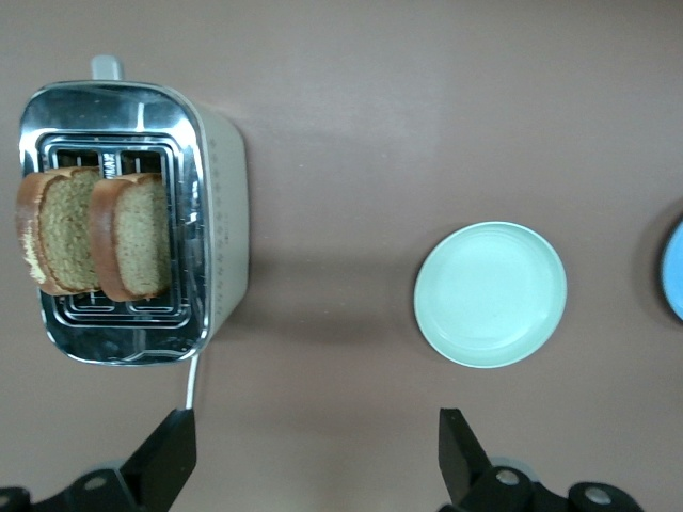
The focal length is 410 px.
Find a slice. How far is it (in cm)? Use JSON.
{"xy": [53, 197], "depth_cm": 31.8}
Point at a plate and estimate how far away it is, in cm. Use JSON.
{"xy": [492, 283], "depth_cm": 55.2}
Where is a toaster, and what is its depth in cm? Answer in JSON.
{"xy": [112, 123], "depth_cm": 33.3}
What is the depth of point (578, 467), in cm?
61.5
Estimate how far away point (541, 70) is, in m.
0.507
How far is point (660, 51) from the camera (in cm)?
50.5
